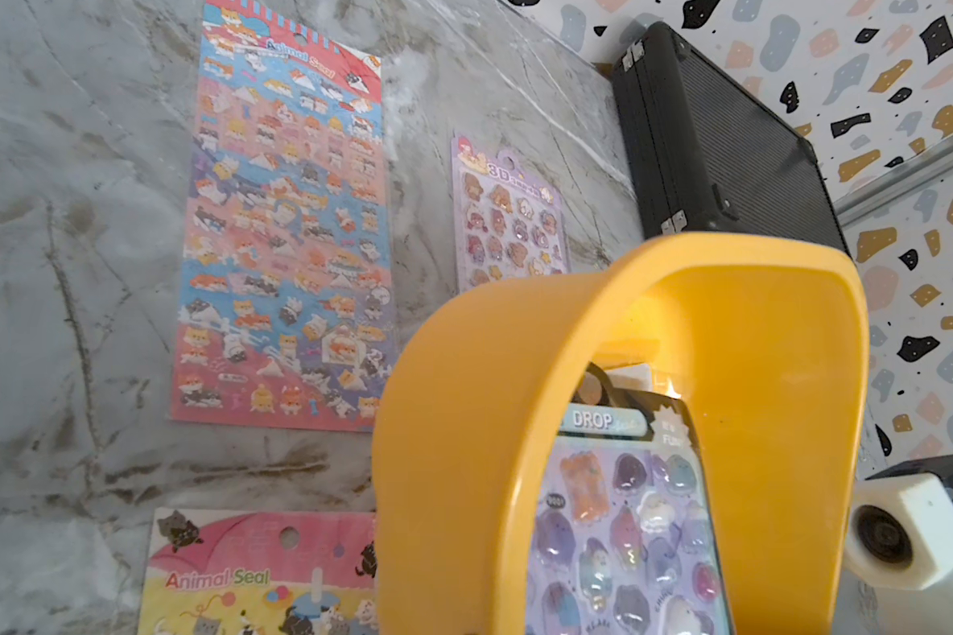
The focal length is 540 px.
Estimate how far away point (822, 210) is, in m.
0.580
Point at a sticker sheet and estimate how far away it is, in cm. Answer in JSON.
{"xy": [287, 340], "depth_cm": 23.6}
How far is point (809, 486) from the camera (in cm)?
18.3
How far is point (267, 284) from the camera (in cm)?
23.8
